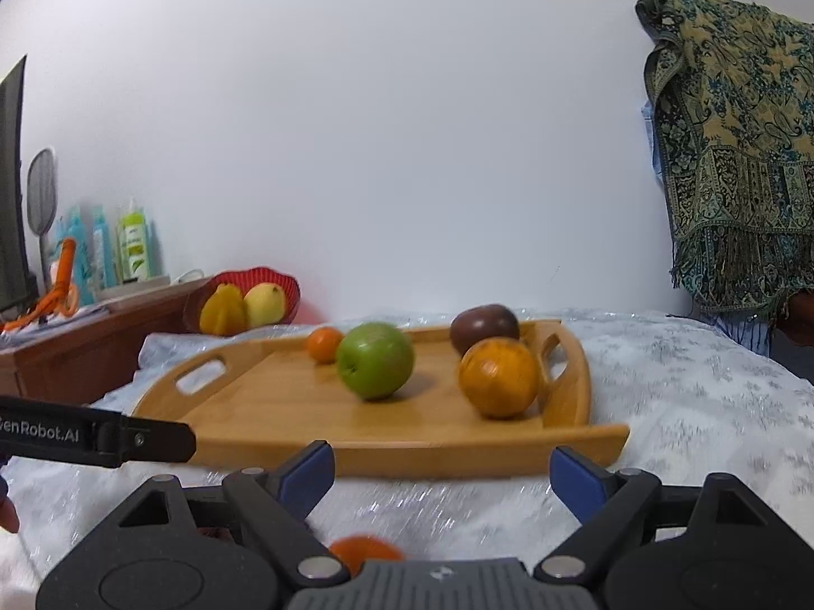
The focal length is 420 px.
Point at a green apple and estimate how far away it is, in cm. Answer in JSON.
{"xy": [375, 357], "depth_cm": 30.0}
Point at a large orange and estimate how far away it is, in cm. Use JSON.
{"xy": [499, 377], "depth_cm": 25.9}
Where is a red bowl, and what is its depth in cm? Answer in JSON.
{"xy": [197, 294], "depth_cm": 68.2}
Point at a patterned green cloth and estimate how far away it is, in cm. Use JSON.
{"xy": [773, 200], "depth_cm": 54.2}
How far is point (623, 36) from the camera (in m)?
0.60
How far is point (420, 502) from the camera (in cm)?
21.2
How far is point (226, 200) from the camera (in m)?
0.78
